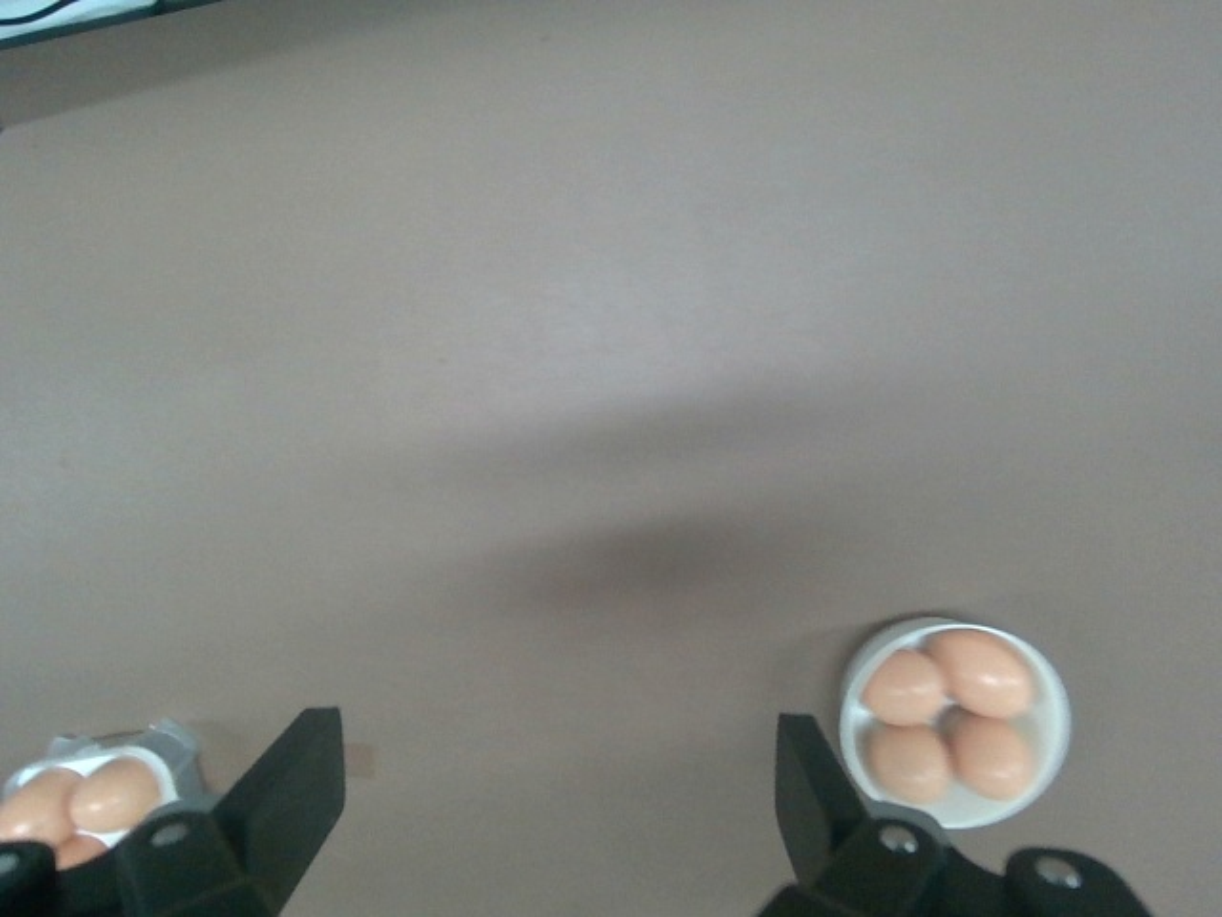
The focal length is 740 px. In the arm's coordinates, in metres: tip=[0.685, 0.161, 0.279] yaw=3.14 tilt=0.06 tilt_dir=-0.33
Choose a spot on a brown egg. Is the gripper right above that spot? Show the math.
Brown egg: at (990, 682)
Going straight down, the gripper lands at: (622, 516)
Offset right in the picture ~ 0.202 m
Offset up in the picture ~ -0.087 m
Picture right, in the arm's axes = (cos(yaw), sin(yaw)) = (cos(3.14), sin(3.14)) = (-1.000, 0.002)
Picture up, in the arm's axes = (-sin(yaw), cos(yaw)) = (-0.002, -1.000)
Move = offset right * picture right + offset up * picture up = 0.202 * (-1.000, 0.002) + (-0.087) * (-0.002, -1.000) = (-0.202, 0.087) m
Goal = tip + move = (0.685, 0.161) + (-0.202, 0.087) = (0.483, 0.248) m
Length of the move = sqrt((-0.202)**2 + 0.087**2) = 0.220 m
Lined up (within 0.02 m)? 0.220 >= 0.02, so no
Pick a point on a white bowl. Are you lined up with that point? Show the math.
White bowl: at (1045, 726)
Going straight down, the gripper lands at: (622, 516)
Offset right in the picture ~ 0.236 m
Offset up in the picture ~ -0.115 m
Picture right, in the arm's axes = (cos(yaw), sin(yaw)) = (cos(3.14), sin(3.14)) = (-1.000, 0.002)
Picture up, in the arm's axes = (-sin(yaw), cos(yaw)) = (-0.002, -1.000)
Move = offset right * picture right + offset up * picture up = 0.236 * (-1.000, 0.002) + (-0.115) * (-0.002, -1.000) = (-0.236, 0.115) m
Goal = tip + move = (0.685, 0.161) + (-0.236, 0.115) = (0.449, 0.276) m
Length of the move = sqrt((-0.236)**2 + 0.115**2) = 0.263 m
Lined up (within 0.02 m)? 0.263 >= 0.02, so no
